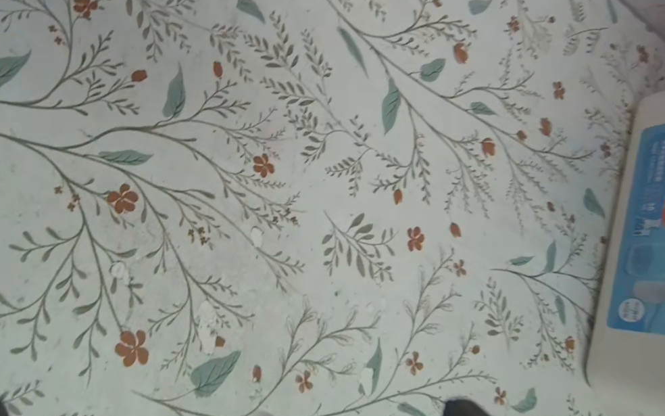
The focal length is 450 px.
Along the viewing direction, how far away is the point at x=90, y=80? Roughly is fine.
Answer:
~23 cm.
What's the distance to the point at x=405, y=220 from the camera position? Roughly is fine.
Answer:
~35 cm.
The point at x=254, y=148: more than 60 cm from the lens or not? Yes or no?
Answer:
No.
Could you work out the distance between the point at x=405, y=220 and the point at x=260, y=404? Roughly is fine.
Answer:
~15 cm.
